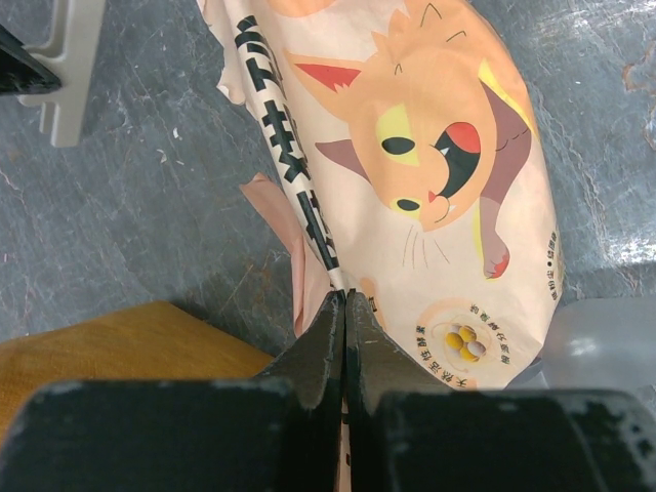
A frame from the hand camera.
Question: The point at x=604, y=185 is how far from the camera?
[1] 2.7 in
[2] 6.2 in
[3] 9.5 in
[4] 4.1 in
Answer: 3

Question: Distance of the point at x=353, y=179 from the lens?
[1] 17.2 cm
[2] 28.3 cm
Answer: 1

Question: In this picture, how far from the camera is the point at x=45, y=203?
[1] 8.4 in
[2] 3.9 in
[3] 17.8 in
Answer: 3

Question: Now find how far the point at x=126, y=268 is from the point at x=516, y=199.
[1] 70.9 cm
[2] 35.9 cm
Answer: 2

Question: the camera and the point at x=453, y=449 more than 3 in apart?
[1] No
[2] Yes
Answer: 1

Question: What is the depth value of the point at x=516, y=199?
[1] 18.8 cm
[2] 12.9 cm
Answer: 1

